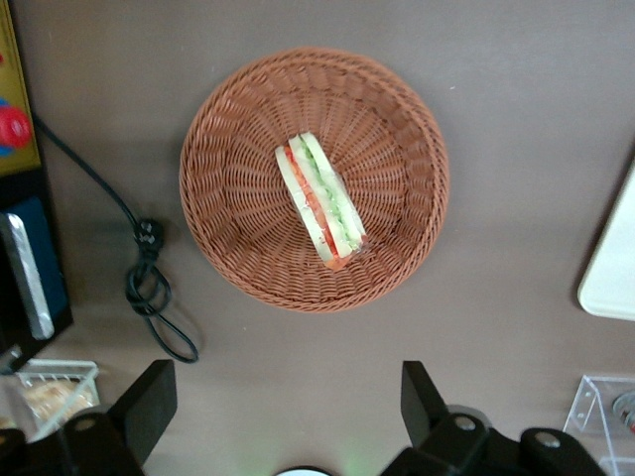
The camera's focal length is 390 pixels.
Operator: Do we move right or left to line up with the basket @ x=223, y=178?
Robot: Left
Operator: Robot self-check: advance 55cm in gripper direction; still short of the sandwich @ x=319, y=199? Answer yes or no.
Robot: No
